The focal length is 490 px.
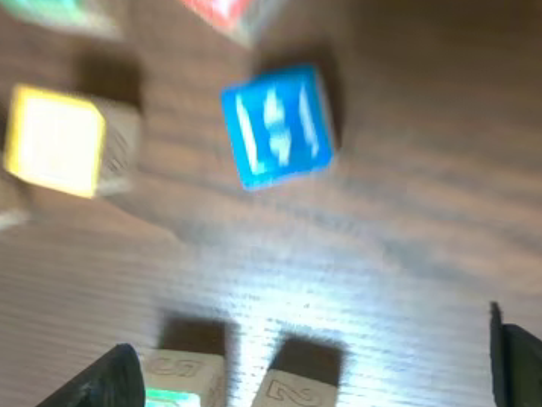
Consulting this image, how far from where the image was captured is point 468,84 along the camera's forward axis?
6.63 inches

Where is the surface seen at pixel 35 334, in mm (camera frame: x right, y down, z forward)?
(-101, 57, 219)

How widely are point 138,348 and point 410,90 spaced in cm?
15.0

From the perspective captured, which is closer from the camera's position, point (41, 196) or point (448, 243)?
point (448, 243)

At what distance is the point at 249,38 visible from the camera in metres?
0.177

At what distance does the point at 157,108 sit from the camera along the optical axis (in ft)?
0.637

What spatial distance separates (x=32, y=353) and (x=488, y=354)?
18.9 cm

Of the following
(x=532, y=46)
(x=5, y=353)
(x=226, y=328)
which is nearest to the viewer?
(x=532, y=46)

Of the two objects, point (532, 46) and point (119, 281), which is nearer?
point (532, 46)

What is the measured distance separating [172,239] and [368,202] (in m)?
0.079

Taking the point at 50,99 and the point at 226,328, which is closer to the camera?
the point at 50,99

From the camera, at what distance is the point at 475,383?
0.181 meters

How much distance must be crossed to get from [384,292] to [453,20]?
0.332ft

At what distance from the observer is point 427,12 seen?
16.8 centimetres

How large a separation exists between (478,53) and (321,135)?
67 mm

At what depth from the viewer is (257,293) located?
195 millimetres

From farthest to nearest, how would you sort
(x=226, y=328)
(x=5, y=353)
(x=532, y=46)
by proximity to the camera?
(x=5, y=353) → (x=226, y=328) → (x=532, y=46)

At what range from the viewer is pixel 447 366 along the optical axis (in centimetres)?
18.3

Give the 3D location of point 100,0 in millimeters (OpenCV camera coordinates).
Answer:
(-59, -71, 174)

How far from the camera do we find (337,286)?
18.8cm

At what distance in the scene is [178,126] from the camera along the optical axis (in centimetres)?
19.3

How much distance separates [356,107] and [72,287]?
139 millimetres

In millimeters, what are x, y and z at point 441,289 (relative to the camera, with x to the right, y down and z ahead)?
(64, 32, 180)
